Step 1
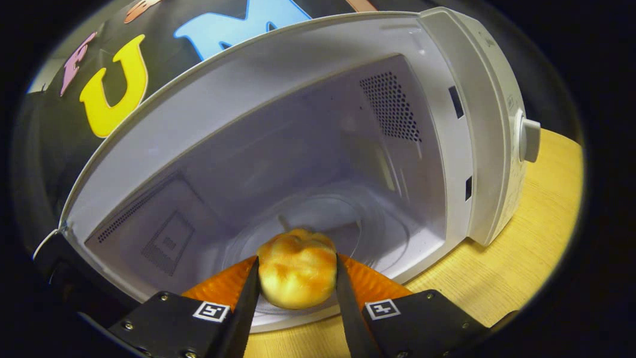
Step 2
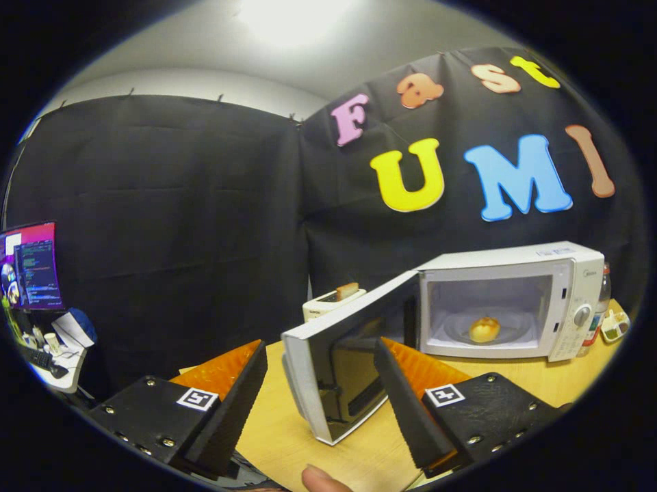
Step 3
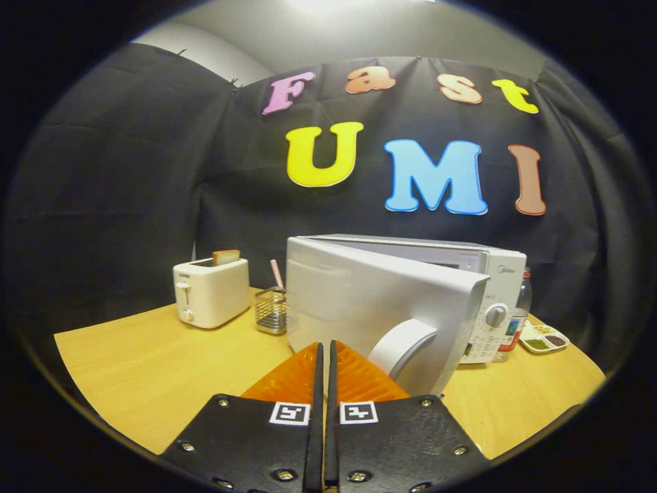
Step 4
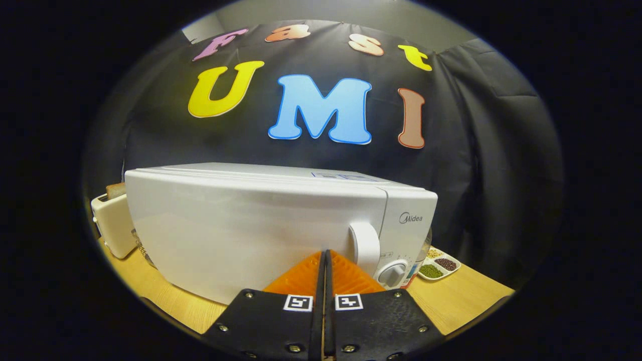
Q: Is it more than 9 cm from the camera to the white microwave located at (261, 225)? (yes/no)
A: Yes
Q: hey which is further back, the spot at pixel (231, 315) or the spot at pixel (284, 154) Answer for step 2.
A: The spot at pixel (284, 154)
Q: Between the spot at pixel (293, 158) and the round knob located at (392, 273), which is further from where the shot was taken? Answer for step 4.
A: The spot at pixel (293, 158)
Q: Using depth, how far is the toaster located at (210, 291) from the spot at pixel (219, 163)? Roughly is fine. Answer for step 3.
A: 73 cm
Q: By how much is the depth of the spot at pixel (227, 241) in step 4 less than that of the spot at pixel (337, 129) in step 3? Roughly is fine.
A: 60 cm
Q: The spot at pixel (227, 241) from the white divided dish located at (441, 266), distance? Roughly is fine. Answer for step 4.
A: 44 cm
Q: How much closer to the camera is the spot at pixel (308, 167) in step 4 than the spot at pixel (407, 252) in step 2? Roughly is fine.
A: 30 cm
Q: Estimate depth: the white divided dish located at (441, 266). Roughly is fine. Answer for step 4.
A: 28 cm
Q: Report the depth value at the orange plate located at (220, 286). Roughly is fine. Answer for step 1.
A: 8 cm
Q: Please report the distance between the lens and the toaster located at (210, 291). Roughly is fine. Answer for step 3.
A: 41 cm
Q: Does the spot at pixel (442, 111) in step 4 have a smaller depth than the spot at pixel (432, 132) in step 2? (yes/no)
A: Yes
